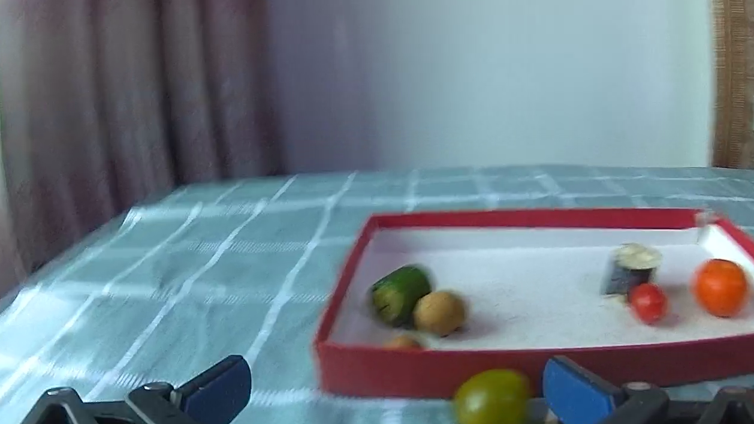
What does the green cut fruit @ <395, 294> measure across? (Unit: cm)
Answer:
The physical width of the green cut fruit @ <395, 294> comes out to 4.0 centimetres.
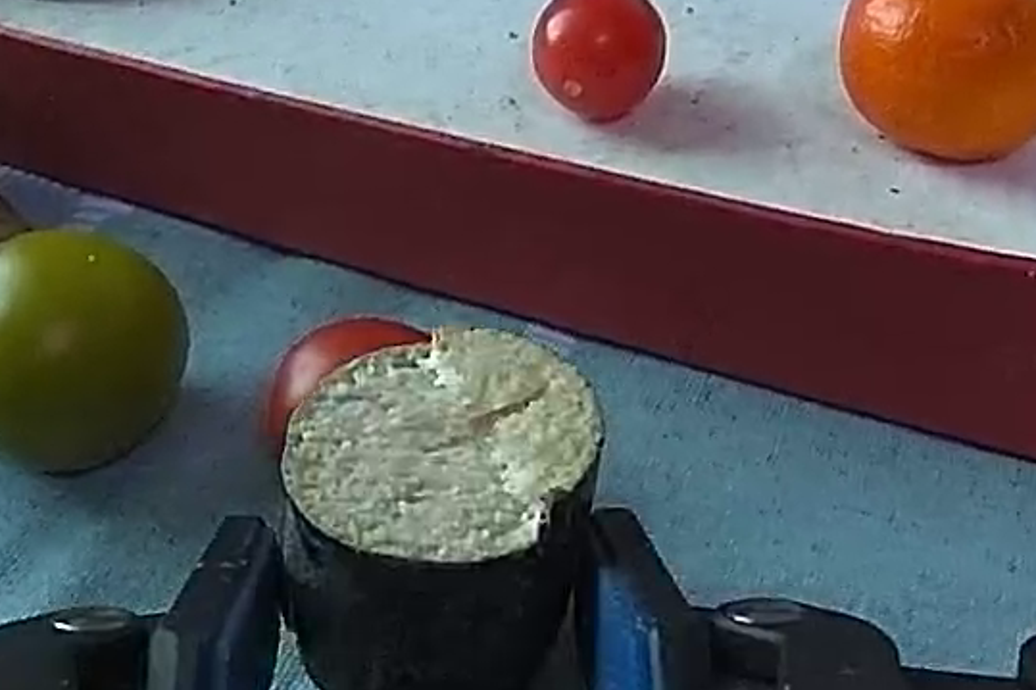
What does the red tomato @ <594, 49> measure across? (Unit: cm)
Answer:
The physical width of the red tomato @ <594, 49> comes out to 2.6 centimetres.
